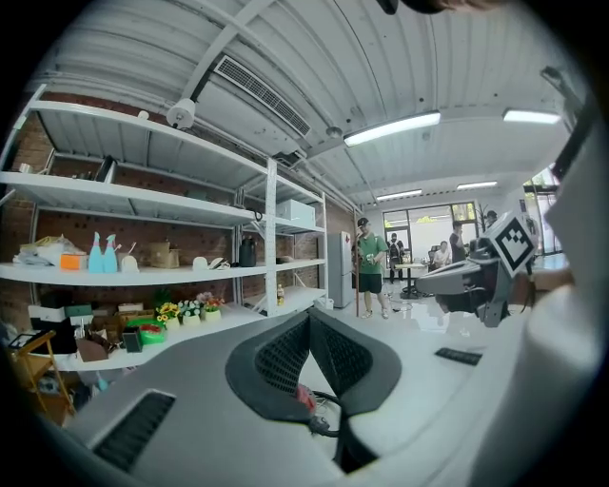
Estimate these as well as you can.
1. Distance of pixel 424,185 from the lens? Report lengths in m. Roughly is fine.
3.4 m
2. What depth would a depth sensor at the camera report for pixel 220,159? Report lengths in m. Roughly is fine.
0.9 m
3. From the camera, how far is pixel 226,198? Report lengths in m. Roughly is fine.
1.5 m
